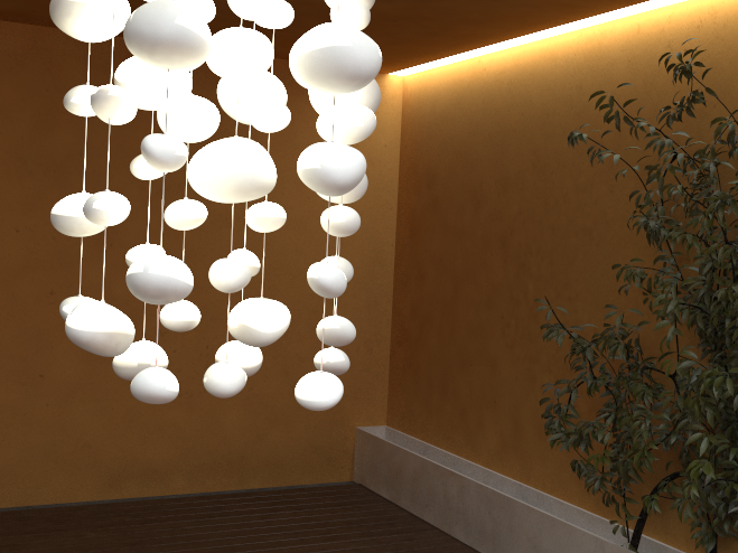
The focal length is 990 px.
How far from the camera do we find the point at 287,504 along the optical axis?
21.6 ft

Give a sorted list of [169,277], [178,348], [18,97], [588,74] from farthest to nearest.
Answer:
[178,348] → [18,97] → [588,74] → [169,277]

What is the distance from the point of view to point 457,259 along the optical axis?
21.5ft

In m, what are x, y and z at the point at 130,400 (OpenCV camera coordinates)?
(-1.56, 0.81, 6.60)

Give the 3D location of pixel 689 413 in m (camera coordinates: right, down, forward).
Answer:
(1.29, 0.55, 3.95)

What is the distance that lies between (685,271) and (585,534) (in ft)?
4.55

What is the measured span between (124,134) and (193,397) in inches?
71.0

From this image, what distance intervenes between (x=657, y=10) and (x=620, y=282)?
1368mm

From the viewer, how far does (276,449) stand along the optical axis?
7.06 metres

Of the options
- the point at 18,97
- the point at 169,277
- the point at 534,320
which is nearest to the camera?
the point at 169,277

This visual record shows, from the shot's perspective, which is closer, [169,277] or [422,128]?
[169,277]

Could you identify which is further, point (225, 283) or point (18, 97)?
point (18, 97)

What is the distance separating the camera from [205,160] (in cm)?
174

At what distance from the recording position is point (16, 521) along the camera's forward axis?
600 centimetres

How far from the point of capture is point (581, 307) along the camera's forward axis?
17.5 ft

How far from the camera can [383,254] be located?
24.1ft

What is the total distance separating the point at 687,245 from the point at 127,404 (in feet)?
12.8

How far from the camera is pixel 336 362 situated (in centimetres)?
207

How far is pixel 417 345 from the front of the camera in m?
7.02

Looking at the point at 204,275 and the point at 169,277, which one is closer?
the point at 169,277

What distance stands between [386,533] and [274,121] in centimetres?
448

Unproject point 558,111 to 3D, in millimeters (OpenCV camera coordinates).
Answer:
(1071, -934, 5572)

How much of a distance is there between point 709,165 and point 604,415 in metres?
1.23
